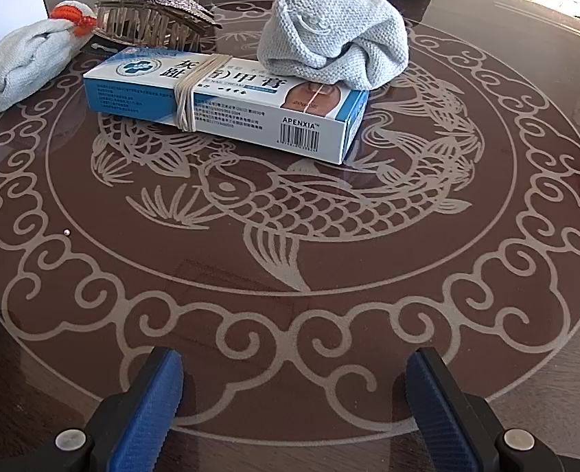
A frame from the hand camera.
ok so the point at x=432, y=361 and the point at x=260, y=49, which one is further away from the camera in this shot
the point at x=260, y=49
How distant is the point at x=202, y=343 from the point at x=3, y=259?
about 10.2 cm
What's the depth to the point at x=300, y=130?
about 17.6 cm
